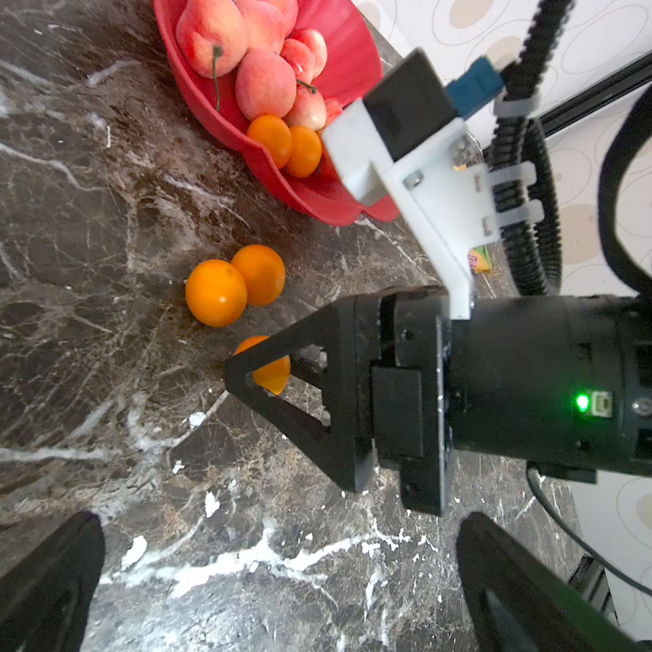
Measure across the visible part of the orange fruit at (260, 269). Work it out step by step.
Actual span: about 3.3 cm
Opposite edges: (250, 245), (273, 300)
Apparent span = sqrt((273 - 250)^2 + (300 - 245)^2) = 60 px
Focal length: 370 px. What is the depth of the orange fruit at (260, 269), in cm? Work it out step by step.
Distance from the camera = focal length * actual span / apparent span = 370 * 3.3 / 60 = 20.4 cm
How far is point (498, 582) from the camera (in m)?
0.08
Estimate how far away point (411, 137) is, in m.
0.13
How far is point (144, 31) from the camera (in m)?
0.23
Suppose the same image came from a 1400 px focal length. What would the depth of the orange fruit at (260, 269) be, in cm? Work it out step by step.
Distance from the camera = focal length * actual span / apparent span = 1400 * 3.3 / 60 = 77.0 cm
